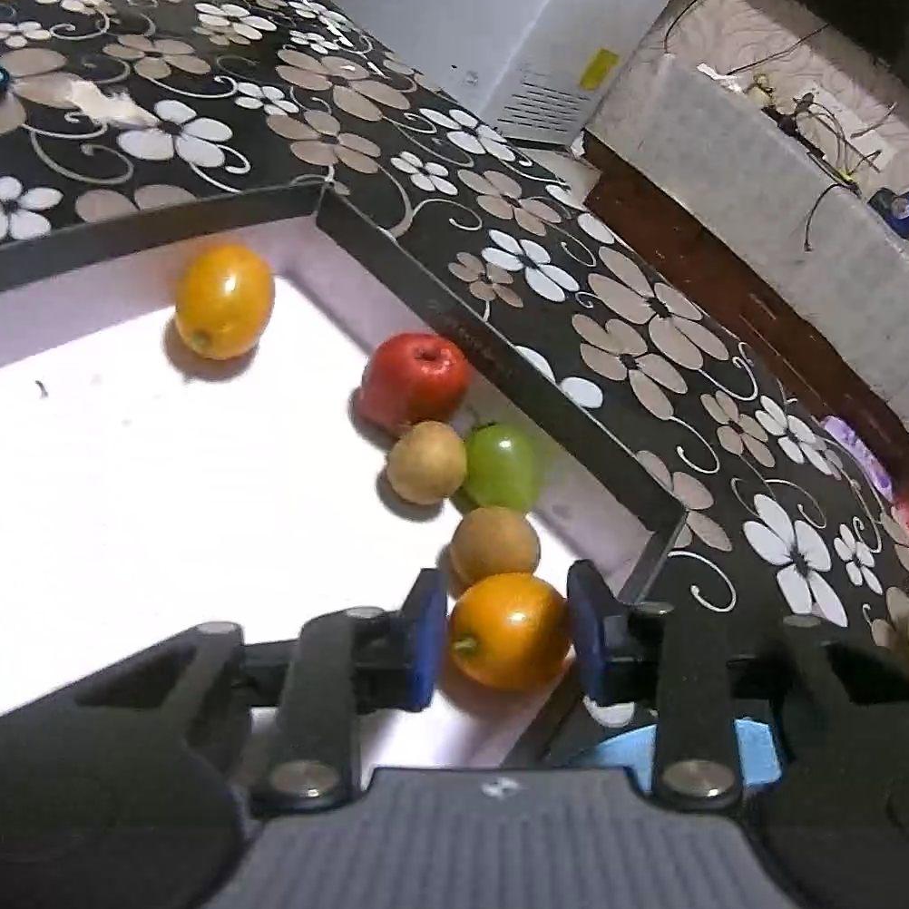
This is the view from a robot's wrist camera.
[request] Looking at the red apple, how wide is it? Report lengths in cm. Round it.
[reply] Roughly 3 centimetres
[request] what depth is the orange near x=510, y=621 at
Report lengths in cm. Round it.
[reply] Roughly 14 centimetres
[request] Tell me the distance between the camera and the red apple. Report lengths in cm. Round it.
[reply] Roughly 20 centimetres
